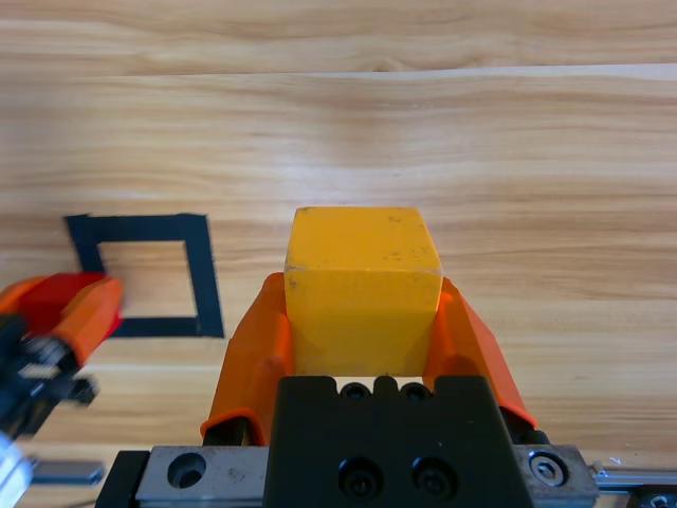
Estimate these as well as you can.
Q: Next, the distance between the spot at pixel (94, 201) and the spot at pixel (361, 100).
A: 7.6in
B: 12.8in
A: A: 7.6in
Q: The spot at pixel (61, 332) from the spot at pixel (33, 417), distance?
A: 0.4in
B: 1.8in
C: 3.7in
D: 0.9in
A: B: 1.8in
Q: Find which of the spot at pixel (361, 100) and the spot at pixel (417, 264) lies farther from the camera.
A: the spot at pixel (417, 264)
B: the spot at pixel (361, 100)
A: B: the spot at pixel (361, 100)
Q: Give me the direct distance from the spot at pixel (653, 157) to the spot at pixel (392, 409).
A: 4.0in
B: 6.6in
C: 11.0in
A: C: 11.0in
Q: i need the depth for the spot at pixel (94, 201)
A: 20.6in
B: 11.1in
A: B: 11.1in
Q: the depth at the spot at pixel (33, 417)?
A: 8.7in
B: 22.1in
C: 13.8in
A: A: 8.7in
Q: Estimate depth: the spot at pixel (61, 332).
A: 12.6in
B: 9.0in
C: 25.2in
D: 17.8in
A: B: 9.0in
